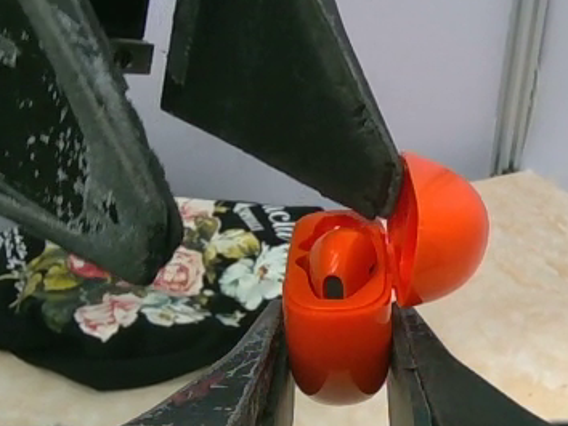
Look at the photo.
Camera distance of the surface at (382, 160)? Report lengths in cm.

It's about 13.4 cm away.

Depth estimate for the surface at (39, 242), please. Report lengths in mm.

Roughly 602 mm from the viewpoint.

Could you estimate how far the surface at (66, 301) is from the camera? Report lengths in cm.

Somewhere near 52.6 cm.

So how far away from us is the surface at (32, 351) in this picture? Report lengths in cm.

Around 52.4 cm.

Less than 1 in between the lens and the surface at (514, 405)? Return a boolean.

False

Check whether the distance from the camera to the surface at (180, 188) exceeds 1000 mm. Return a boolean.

False

